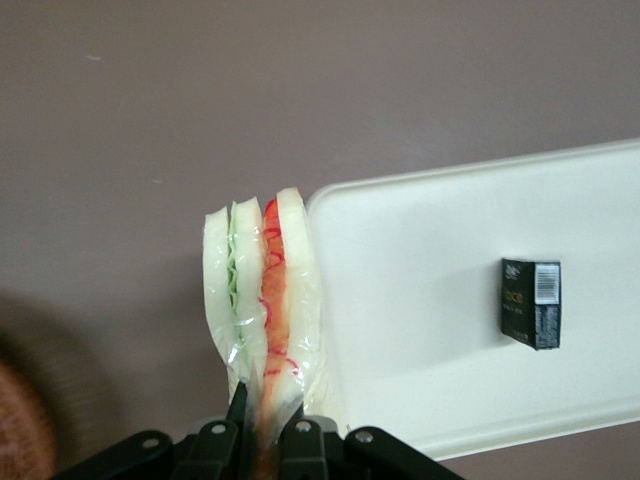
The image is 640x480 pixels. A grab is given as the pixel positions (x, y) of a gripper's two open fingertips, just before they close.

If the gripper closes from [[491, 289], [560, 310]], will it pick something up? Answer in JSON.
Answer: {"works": true}

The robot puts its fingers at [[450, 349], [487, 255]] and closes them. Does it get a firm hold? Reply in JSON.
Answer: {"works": false, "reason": "misses"}

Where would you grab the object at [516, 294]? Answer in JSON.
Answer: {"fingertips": [[506, 346], [550, 256]]}

